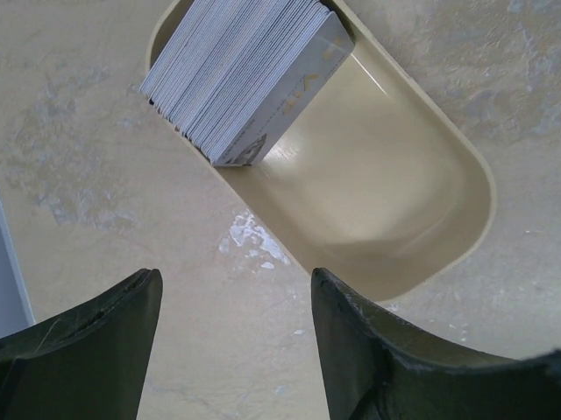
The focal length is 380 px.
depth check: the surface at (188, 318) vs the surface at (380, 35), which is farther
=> the surface at (188, 318)
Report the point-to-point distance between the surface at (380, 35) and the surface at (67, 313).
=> around 20.0 centimetres
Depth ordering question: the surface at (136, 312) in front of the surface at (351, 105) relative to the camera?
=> yes
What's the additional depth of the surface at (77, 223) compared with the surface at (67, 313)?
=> around 19.0 centimetres
